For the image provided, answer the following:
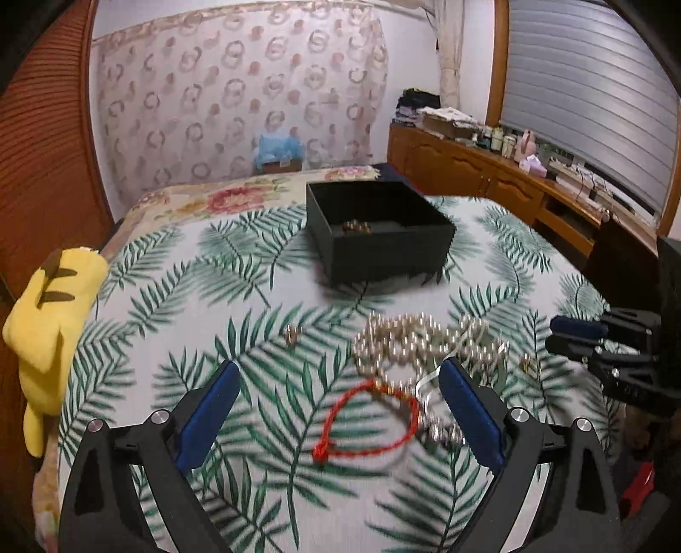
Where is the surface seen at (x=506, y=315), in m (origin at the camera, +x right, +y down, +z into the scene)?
(0.170, 0.027, 0.229)

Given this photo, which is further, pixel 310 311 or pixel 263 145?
pixel 263 145

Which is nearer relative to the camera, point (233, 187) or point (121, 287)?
point (121, 287)

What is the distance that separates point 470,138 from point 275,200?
1425 millimetres

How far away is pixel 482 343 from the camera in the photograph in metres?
0.196

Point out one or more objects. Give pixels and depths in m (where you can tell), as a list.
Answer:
- bedspread (238,196): 1.089 m
- white cloth (273,306): 0.225 m
- bright red cord bracelet (366,421)
- curtain (238,98): 1.447 m
- yellow plush toy (47,332)
- plain matte black box (383,247): 0.229 m

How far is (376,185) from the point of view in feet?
1.037

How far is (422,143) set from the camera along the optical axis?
169.9cm

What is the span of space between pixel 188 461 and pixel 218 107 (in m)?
2.130

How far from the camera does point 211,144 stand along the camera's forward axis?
1595 mm

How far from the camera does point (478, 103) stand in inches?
57.54

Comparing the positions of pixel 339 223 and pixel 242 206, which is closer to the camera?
pixel 339 223

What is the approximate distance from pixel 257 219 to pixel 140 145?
197.6 centimetres

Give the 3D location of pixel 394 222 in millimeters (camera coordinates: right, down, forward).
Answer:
(73, -91, 343)

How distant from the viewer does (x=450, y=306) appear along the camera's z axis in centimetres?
23.6

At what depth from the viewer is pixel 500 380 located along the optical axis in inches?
6.73

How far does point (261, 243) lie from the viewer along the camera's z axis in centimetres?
29.5

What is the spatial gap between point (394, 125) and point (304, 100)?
80.6cm
